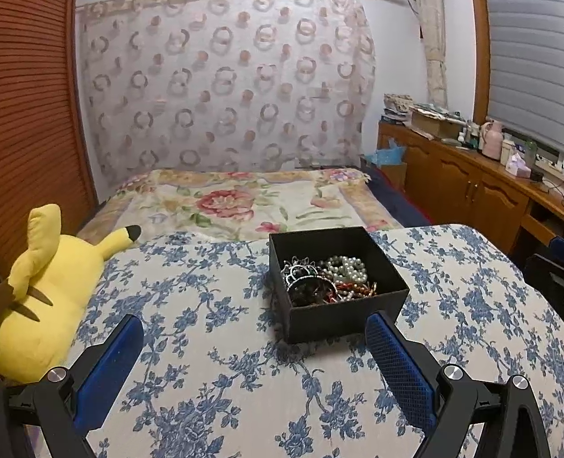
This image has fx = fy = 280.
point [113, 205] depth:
106.9 cm
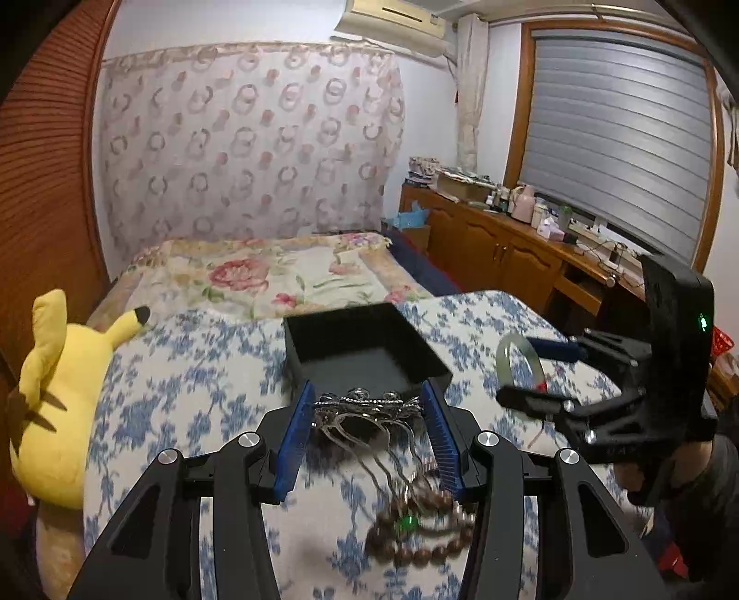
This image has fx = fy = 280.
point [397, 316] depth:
32.3 cm
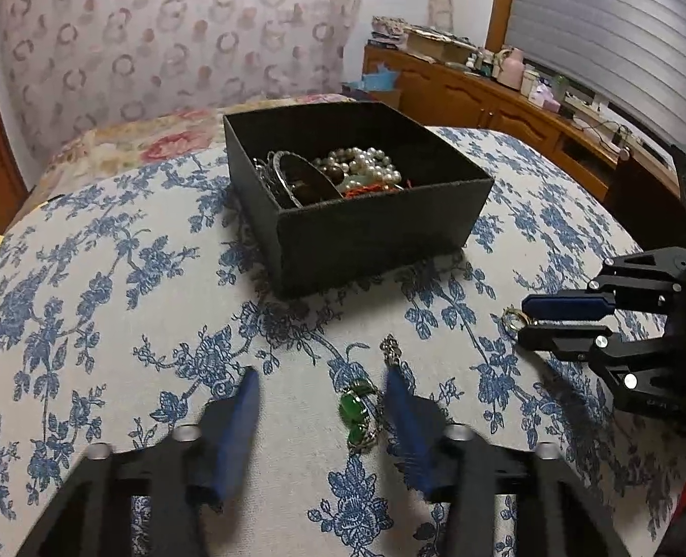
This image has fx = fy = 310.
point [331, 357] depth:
13.9 cm
